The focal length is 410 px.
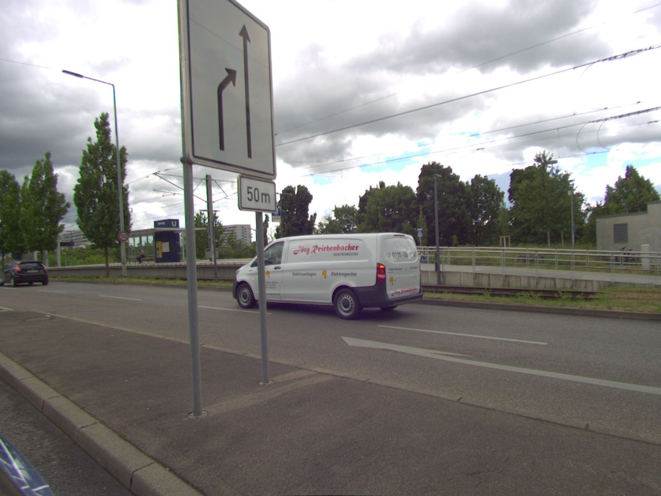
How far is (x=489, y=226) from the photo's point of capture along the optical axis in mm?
44689

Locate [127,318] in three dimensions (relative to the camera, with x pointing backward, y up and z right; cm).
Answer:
(-1014, -167, -495)

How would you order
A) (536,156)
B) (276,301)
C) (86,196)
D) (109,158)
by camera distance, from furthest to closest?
(536,156)
(109,158)
(86,196)
(276,301)

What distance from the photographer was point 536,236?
130 feet

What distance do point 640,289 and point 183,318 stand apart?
44.8 ft

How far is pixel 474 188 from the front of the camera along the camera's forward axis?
1786 inches

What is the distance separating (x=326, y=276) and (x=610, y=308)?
609 centimetres

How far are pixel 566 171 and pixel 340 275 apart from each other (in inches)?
1049

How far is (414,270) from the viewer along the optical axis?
8096 millimetres

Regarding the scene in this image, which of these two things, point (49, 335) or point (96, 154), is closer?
point (49, 335)

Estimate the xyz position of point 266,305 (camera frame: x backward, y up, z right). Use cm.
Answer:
(-1053, -142, -162)

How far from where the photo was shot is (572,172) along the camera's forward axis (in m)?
29.2

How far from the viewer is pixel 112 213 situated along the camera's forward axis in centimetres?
2563

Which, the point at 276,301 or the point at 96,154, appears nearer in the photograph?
the point at 276,301

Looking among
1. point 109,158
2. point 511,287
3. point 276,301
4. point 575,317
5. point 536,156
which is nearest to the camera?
point 575,317

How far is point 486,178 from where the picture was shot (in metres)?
47.4

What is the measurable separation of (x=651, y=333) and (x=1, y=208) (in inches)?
1929

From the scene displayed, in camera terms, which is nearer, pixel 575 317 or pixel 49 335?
pixel 49 335

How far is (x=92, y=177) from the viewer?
1012 inches

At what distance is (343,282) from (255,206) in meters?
4.99

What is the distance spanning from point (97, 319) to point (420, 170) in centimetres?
4018

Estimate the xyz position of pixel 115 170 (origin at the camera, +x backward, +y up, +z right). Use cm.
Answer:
(-2630, 480, -1365)

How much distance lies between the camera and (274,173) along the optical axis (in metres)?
4.34
